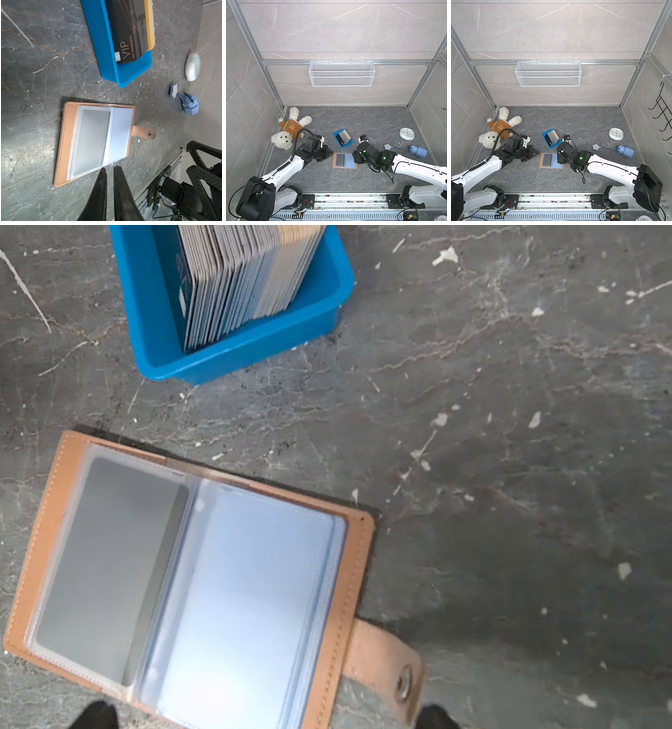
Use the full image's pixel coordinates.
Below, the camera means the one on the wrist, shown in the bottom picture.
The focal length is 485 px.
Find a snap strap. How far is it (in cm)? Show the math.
Position in the image: (391, 675)
Edges: (370, 689), (406, 644)
Apparent size = √((406 - 370)² + (689 - 644)²) = 58 px
Physical size ≈ 2.3 cm
Depth = focal length · physical size / apparent size = 485 · 2.3 / 58 = 19.2 cm
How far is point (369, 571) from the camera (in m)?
0.207
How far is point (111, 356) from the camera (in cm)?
25.9
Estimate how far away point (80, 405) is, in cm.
25.8
